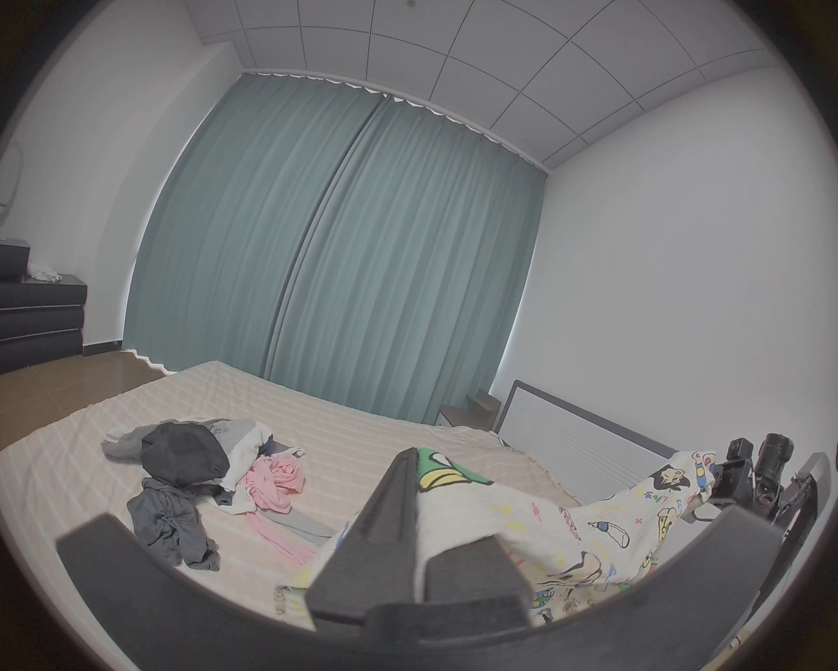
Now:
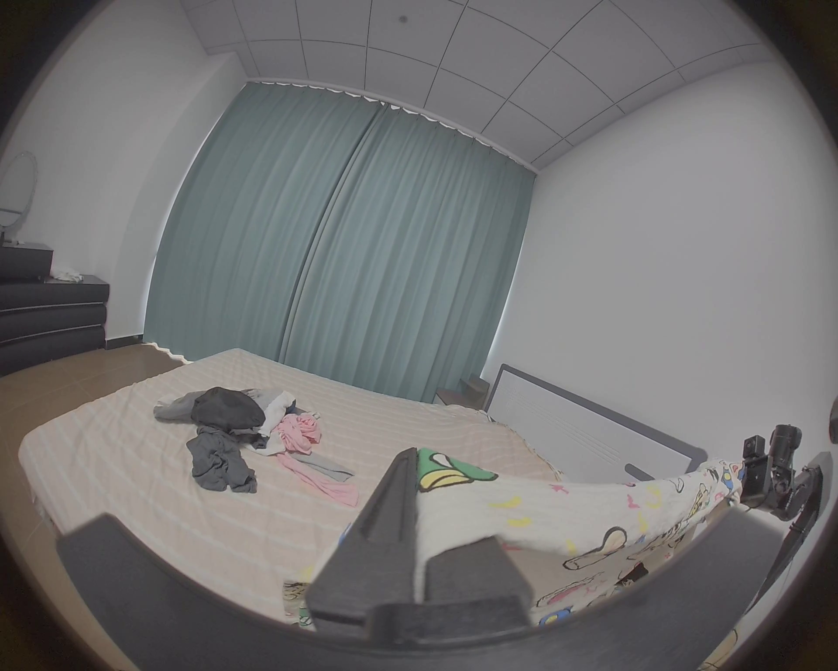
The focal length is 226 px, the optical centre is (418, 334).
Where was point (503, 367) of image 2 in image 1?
[516, 384]
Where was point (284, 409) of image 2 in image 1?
[256, 450]
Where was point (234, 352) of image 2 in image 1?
[211, 365]
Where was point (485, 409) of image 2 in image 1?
[495, 430]
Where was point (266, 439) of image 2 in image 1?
[231, 494]
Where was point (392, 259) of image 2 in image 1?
[393, 262]
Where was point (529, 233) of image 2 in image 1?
[541, 236]
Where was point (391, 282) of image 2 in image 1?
[391, 288]
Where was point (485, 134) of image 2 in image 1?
[494, 130]
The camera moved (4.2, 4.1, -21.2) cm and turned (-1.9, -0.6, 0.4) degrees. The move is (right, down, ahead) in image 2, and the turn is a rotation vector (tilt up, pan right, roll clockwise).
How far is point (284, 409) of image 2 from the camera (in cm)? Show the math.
Match in image 1: (256, 450)
Lens distortion: too large to triangulate
Estimated depth ≈ 76.3 cm
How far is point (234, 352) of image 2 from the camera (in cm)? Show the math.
Match in image 1: (211, 365)
Lens distortion: too large to triangulate
Estimated depth ≈ 125.3 cm
